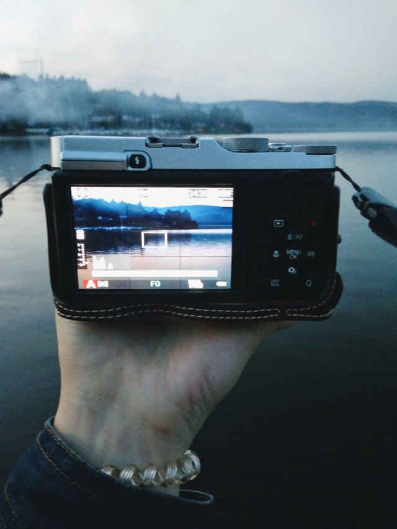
Q1. i need the depth for the camera
A1. ~32.4cm

Q2. How long is the camera physically?
A2. ~12.7cm

Q3. I want to know how far the silver beaded bracelet at column 159, row 472 is from the camera at column 193, row 227.
A3. ~10.4cm

